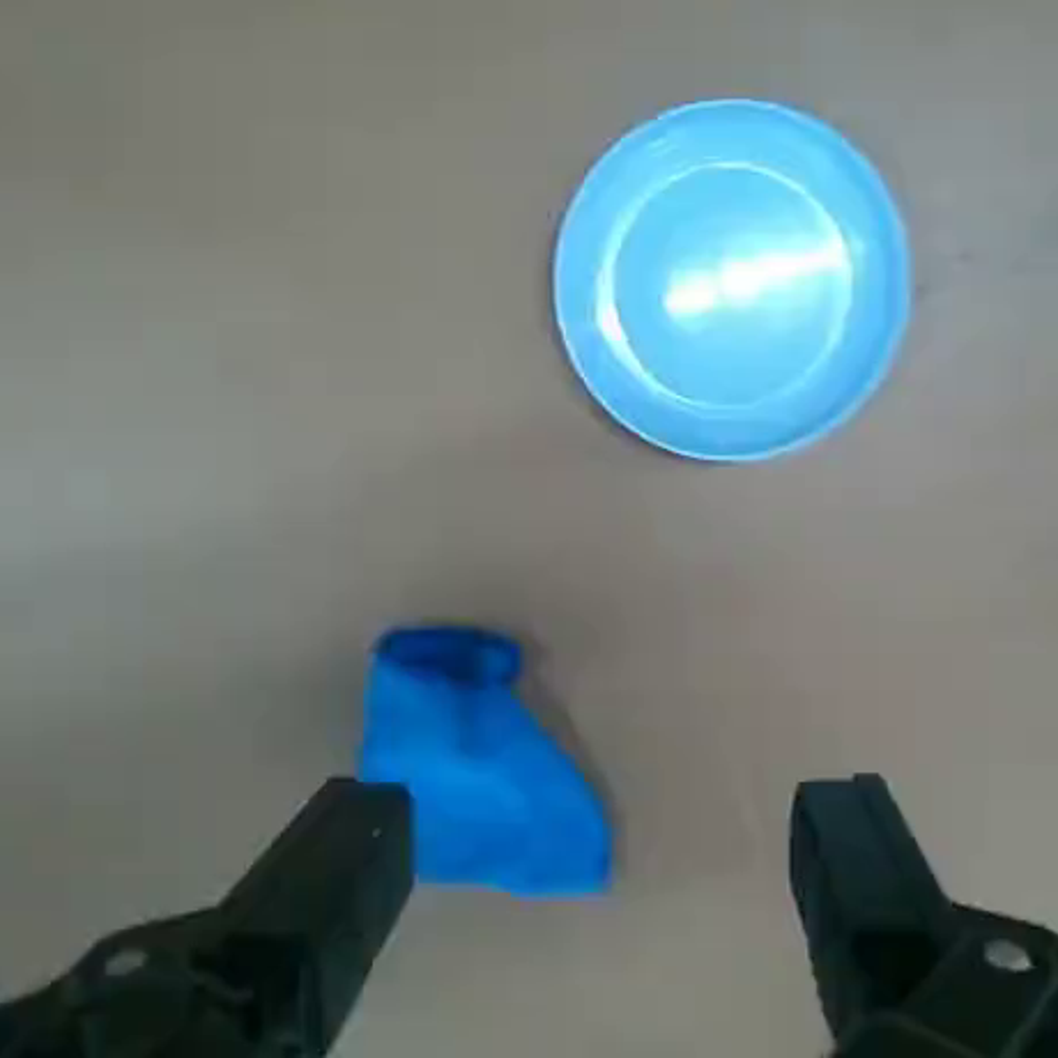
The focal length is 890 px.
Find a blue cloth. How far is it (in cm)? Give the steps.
Pixel: (507, 815)
Endpoints: (397, 631), (534, 894)
Span in the image = sqrt((534 - 397)^2 + (894 - 631)^2) = 297 px
Physical span ≈ 19.0 cm
Distance = focal length * physical span / span in the image = 890 * 19.0 / 297 = 56.9 cm
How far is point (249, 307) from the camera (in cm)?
51.8
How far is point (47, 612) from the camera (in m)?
0.546
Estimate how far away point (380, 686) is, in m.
0.510
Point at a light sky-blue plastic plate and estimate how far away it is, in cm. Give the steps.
Pixel: (732, 277)
Endpoints: (731, 100), (731, 461)
Span in the image = 461 - 100 = 361 px
Physical span ≈ 19.9 cm
Distance = focal length * physical span / span in the image = 890 * 19.9 / 361 = 49.1 cm
